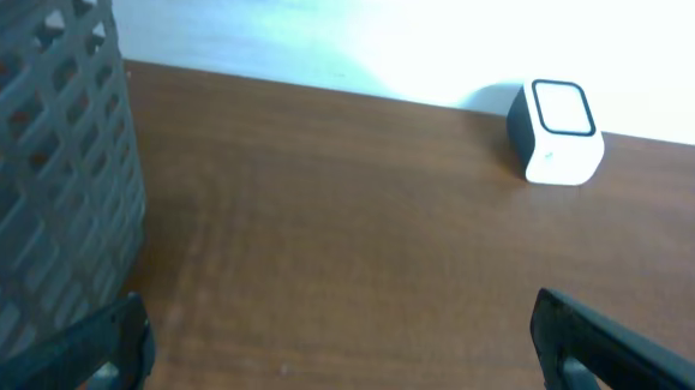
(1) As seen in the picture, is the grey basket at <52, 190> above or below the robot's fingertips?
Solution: above
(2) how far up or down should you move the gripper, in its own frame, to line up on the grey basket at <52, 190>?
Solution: 25mm down
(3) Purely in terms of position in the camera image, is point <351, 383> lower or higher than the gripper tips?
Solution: lower
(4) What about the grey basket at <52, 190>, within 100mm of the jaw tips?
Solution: no
